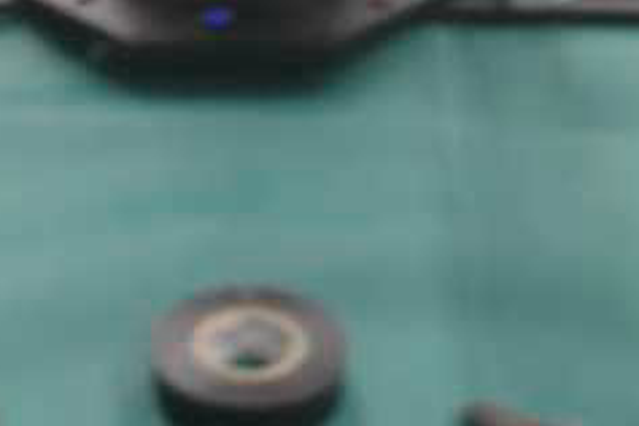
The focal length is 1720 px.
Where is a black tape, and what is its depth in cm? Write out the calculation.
Position in the image: (184, 368)
Edge pixels: (152, 365), (343, 365)
Size in the image = 343 - 152 = 191 px
Actual size ≈ 6.4 cm
Distance = focal length · actual size / size in the image = 1720 · 6.4 / 191 = 57.6 cm
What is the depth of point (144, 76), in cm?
75.6
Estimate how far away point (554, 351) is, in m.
0.608
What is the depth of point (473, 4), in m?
0.788
